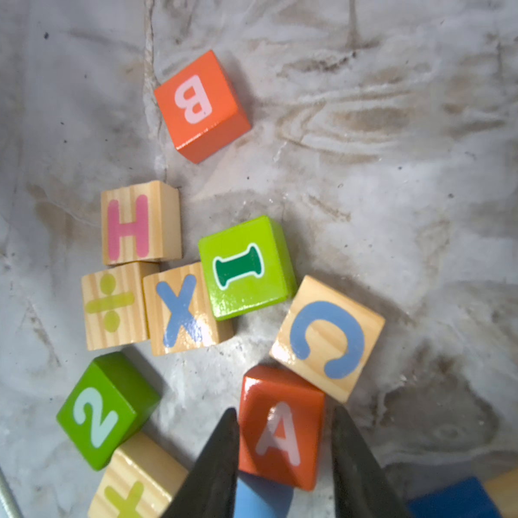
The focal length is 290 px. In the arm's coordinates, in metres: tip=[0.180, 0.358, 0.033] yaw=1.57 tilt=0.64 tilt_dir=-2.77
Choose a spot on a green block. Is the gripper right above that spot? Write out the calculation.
Green block: at (111, 402)
Where the gripper would land: (288, 420)
Gap right in the image ≈ -0.071 m
Gap up in the image ≈ -0.001 m
Image right, in the arm's axes = (cos(yaw), sin(yaw)) = (cos(1.57), sin(1.57)) = (0.001, 1.000)
Image up, in the arm's axes = (-sin(yaw), cos(yaw)) = (-1.000, 0.001)
Move = gap right × image right + gap up × image up = -0.071 × (0.001, 1.000) + (-0.001) × (-1.000, 0.001) = (0.001, -0.071) m
New position = tip + move = (0.180, 0.358) + (0.001, -0.071) = (0.181, 0.287) m
Distance to move = √(0.001² + (-0.071)²) = 0.071 m
Lined up (within 0.02 m)? 0.071 ≥ 0.02, so no
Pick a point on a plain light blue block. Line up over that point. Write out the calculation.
Plain light blue block: at (263, 497)
Where the gripper would land: (288, 420)
Gap right in the image ≈ -0.009 m
Gap up in the image ≈ -0.025 m
Image right, in the arm's axes = (cos(yaw), sin(yaw)) = (cos(1.57), sin(1.57)) = (0.001, 1.000)
Image up, in the arm's axes = (-sin(yaw), cos(yaw)) = (-1.000, 0.001)
Move = gap right × image right + gap up × image up = -0.009 × (0.001, 1.000) + (-0.025) × (-1.000, 0.001) = (0.025, -0.009) m
New position = tip + move = (0.180, 0.358) + (0.025, -0.009) = (0.205, 0.349) m
Distance to move = √(0.025² + (-0.009)²) = 0.027 m
Already lined up (within 0.02 m)? 0.027 ≥ 0.02, so no
